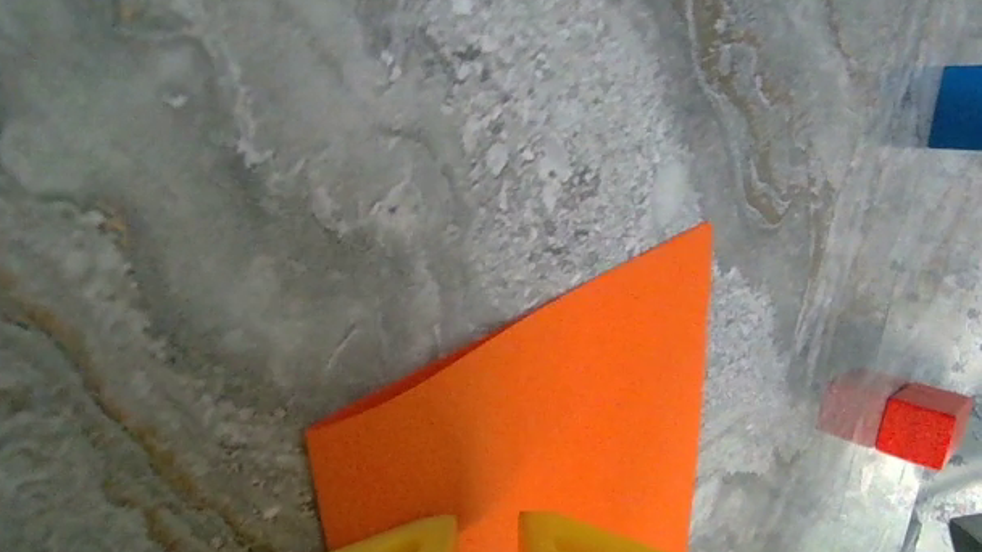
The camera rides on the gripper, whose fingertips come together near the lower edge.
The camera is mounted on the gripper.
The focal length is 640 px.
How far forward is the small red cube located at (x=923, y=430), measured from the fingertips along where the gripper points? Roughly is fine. 0.19 meters.
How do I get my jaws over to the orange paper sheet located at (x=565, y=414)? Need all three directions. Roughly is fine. 0.01 meters right; 0.01 meters up; 0.02 meters forward.
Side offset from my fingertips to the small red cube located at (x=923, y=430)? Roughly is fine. 0.22 meters right.
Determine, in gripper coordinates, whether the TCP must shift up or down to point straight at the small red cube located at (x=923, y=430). Down.
